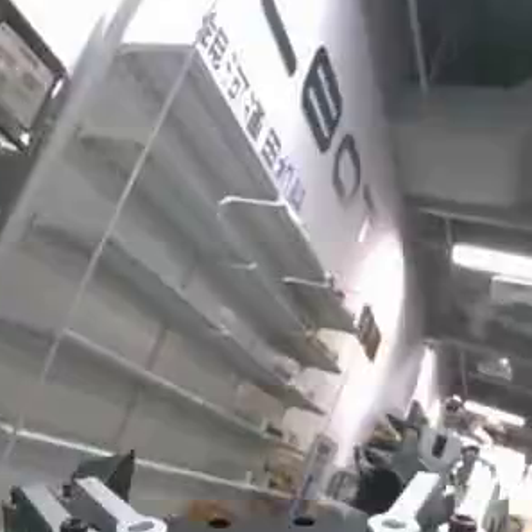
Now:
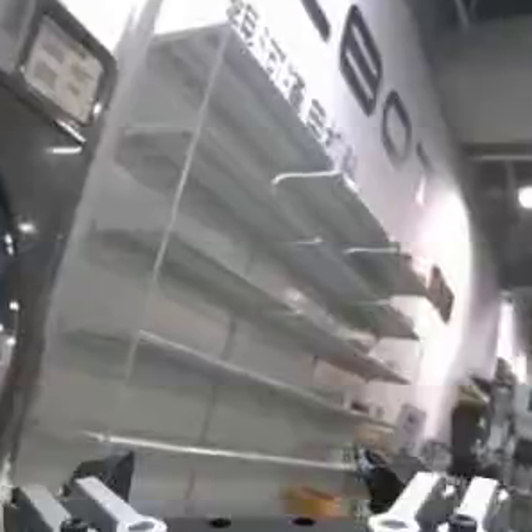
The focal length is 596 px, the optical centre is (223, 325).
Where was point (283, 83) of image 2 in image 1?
[245, 109]
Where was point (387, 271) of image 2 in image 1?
[319, 304]
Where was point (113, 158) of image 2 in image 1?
[62, 156]
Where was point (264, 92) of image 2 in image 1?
[222, 115]
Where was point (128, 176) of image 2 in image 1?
[75, 175]
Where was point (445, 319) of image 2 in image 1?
[370, 358]
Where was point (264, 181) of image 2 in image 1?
[210, 201]
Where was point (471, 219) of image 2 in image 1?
[407, 267]
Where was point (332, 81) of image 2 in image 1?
[291, 115]
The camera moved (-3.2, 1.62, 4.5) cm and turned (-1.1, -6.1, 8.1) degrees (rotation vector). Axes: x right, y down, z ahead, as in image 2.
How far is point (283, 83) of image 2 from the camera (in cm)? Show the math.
In image 1: (245, 109)
Lens distortion: small
With the camera's turn undone = (245, 109) rotated by (1.1, 6.1, -8.1) degrees = (277, 89)
Disparity in x = 277 - 283 = -6 px, too small to triangulate
Estimated depth ≈ 265.4 cm
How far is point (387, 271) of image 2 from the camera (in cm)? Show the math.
In image 1: (319, 304)
Lens distortion: small
With the camera's turn undone = (319, 304) rotated by (1.1, 6.1, -8.1) degrees = (381, 274)
Disparity in x = 381 - 387 = -6 px, too small to triangulate
Estimated depth ≈ 351.2 cm
